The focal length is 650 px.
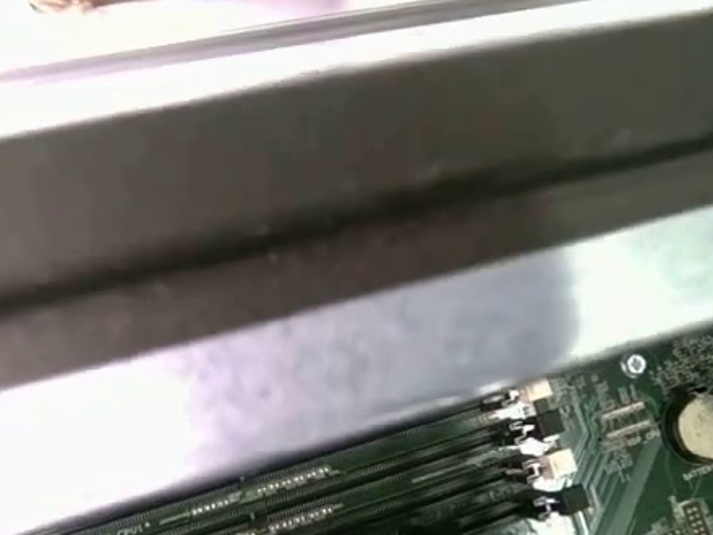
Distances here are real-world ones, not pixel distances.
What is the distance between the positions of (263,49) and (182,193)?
0.214 metres

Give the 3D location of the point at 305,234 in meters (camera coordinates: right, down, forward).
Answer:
(-0.002, -0.002, 0.032)

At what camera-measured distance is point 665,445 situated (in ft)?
0.607

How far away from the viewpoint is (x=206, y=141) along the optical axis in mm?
31

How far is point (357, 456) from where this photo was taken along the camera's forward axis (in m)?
0.173

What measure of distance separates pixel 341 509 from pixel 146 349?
0.497 feet

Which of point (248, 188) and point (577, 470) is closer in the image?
point (248, 188)

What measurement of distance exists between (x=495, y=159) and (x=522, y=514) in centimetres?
16.3

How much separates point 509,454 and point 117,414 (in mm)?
162

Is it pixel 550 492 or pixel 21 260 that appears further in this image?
pixel 550 492

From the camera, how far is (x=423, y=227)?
0.033 meters

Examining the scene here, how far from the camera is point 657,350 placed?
0.631ft

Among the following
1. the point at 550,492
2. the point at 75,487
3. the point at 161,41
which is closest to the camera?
the point at 75,487

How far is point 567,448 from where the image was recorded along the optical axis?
0.163 meters

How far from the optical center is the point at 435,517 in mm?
171

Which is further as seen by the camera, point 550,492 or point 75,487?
point 550,492

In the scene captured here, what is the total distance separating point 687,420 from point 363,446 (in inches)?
3.78

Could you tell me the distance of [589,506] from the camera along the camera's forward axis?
0.161 m

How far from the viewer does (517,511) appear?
0.567ft

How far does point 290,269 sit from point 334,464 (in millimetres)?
150

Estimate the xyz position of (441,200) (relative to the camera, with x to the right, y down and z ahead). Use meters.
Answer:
(0.004, -0.003, 0.033)

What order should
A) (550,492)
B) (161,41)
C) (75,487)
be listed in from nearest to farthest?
(75,487)
(550,492)
(161,41)

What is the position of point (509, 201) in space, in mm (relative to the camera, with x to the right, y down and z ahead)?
(8, -4, 35)
